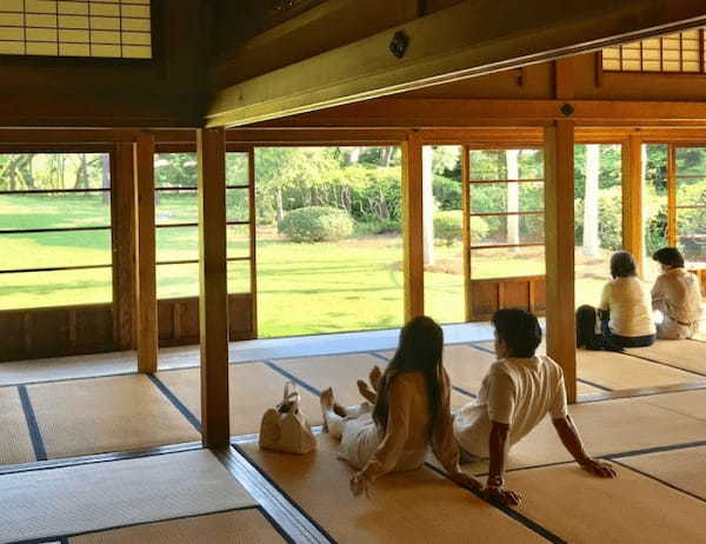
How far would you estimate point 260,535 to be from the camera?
13.1ft

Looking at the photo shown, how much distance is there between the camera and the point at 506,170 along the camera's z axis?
1034 cm

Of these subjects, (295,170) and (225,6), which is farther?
(295,170)

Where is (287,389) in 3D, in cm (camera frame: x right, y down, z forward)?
(-35, 63, 526)

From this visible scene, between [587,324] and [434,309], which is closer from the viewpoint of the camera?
[587,324]

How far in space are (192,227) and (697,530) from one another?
630 cm

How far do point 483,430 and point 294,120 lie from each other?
2.81 m

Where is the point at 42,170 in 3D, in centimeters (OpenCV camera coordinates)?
(-283, -93, 889)

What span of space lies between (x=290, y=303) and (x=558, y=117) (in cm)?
931

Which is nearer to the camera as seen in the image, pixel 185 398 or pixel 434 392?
pixel 434 392

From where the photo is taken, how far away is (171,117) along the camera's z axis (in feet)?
17.7

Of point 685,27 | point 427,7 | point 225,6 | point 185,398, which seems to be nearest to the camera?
point 685,27

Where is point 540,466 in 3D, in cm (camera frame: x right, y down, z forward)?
(93, 97, 484)

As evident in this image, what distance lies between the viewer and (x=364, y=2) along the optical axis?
3488 millimetres

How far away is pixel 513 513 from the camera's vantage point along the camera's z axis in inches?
165

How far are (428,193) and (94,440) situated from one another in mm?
10883

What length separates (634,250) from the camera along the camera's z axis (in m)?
10.3

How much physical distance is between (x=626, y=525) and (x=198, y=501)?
1.89 metres

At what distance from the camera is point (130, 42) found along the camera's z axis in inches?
214

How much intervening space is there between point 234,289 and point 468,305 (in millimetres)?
2414

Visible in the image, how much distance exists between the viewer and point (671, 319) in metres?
8.52

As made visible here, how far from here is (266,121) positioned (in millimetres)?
6629

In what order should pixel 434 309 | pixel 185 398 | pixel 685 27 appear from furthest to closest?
pixel 434 309 → pixel 185 398 → pixel 685 27
